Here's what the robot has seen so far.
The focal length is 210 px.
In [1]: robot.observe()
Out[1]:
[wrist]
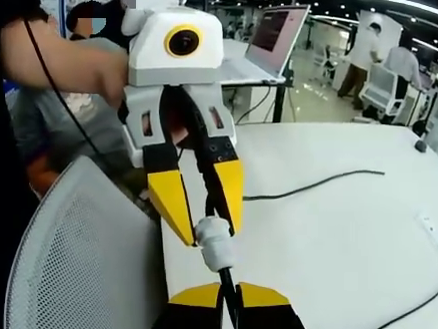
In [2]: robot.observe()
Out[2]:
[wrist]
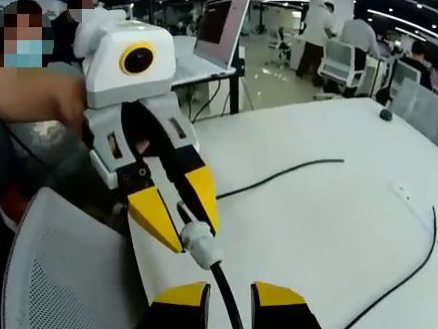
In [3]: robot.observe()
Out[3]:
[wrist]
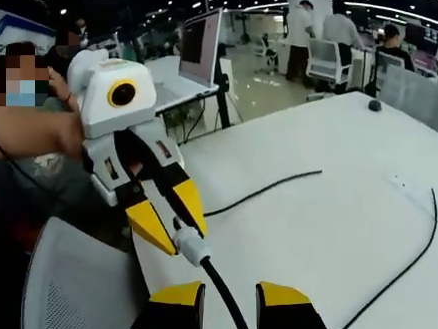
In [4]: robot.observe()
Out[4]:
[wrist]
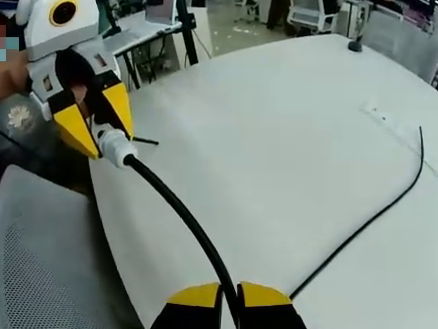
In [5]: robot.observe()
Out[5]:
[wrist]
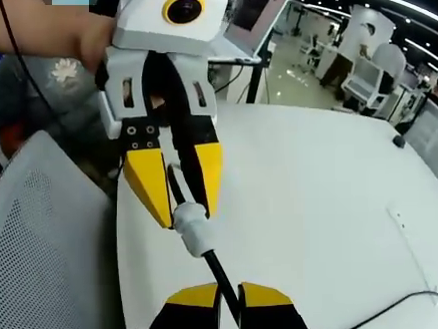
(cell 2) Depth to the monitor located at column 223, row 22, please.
roughly 53.6 cm

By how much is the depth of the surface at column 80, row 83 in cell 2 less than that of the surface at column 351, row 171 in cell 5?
29.9 cm

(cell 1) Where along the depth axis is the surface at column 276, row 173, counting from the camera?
roughly 45.8 cm

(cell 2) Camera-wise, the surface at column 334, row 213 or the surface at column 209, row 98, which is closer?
the surface at column 334, row 213

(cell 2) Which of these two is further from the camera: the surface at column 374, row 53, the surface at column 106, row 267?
the surface at column 374, row 53

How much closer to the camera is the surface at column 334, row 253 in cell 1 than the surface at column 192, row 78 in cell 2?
22.7 cm

